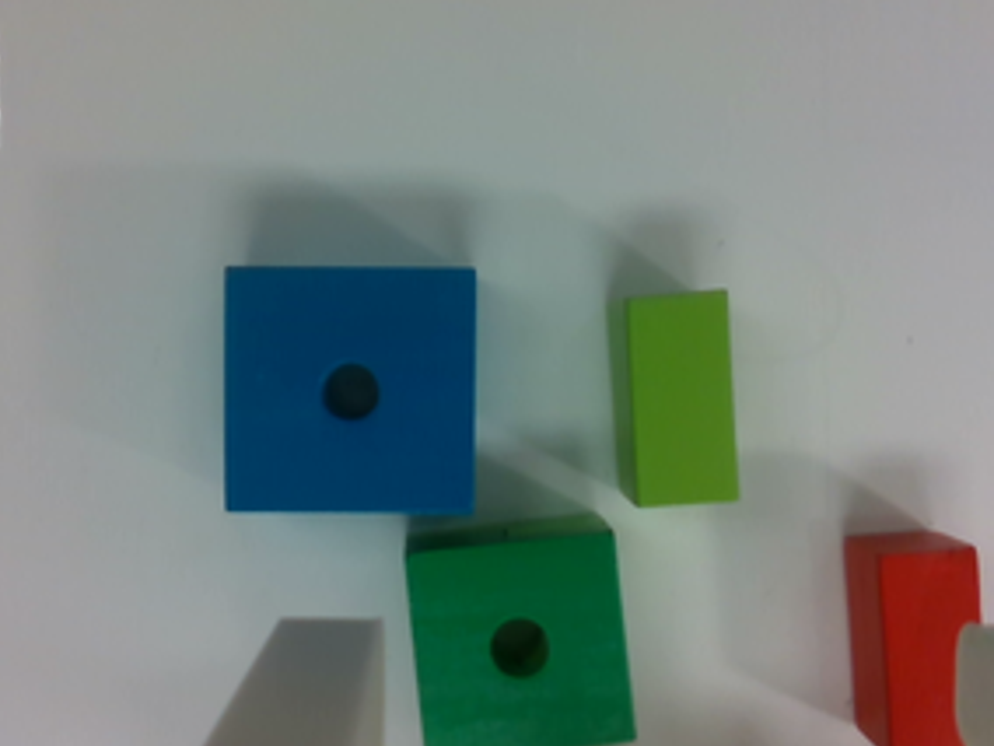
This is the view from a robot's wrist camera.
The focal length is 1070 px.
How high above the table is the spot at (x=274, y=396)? 29 millimeters
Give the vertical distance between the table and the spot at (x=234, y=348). 29 millimeters
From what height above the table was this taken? 327 millimeters
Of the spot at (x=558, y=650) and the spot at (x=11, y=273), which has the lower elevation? the spot at (x=11, y=273)
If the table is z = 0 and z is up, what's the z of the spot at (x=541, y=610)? 29 millimeters
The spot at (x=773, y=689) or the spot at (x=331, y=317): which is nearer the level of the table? the spot at (x=773, y=689)
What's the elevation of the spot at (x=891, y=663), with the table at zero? 27 millimeters
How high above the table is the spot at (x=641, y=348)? 28 millimeters
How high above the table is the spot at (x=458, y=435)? 29 millimeters
